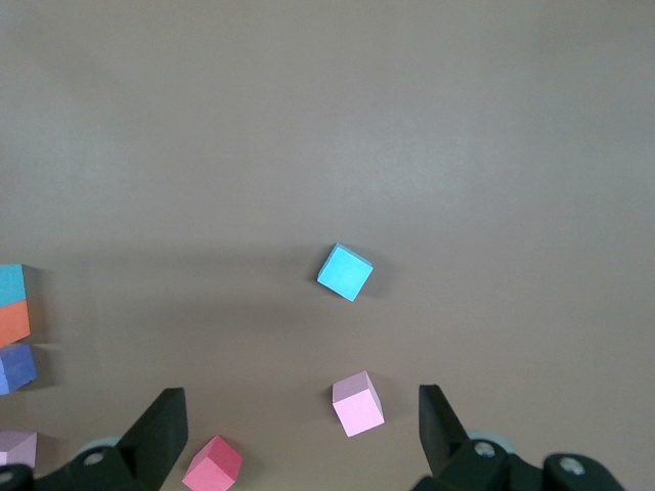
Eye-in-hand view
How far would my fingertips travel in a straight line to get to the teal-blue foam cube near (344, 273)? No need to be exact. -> 41 cm
